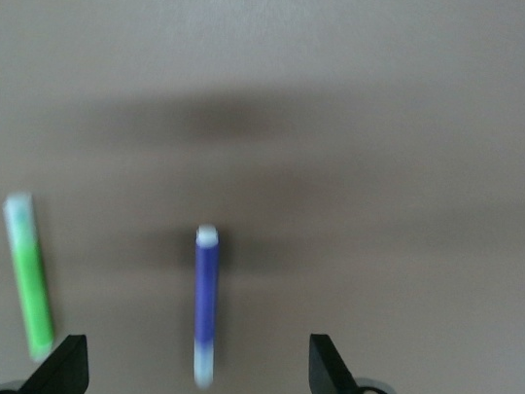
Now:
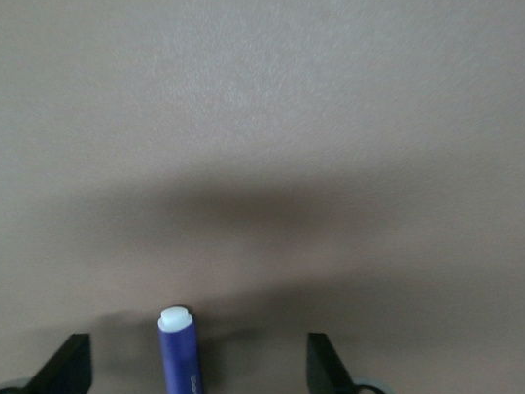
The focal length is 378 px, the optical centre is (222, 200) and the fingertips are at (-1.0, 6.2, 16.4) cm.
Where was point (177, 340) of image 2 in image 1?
[208, 255]
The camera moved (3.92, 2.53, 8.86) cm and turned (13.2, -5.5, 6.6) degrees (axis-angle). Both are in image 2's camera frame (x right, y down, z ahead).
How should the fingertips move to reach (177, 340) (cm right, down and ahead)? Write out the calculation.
In image 1: (208, 255)
Lens distortion: small
Without the rotation = (208, 255) rotated by (-13.2, 5.5, -6.6) degrees = (257, 348)
Shift in x = 257 - 177 = 80 px
Pixels from centre = 257 - 222 = 35 px
Depth = (focal length · move right - pixels from centre · move ahead) / shift = (378 · 3.92 - 35 · 8.86) / 80 = (1481.76 - 310.1) / 80 = 1171.66 / 80 = 14.6 cm
Right of the camera = (x - centre x) · depth / focal length = (177 - 222) · 14.6 / 378 = -1.7 cm
Down from the camera = (y - centre y) · depth / focal length = (340 - 200) · 14.6 / 378 = 5.4 cm
From the fingertips = (right, down, depth) - fingertips = (-1.7, 5.4, 14.6) - (-1.0, 6.2, 16.4) = (-0.7, -0.8, -1.8) cm
Between the fingers? yes
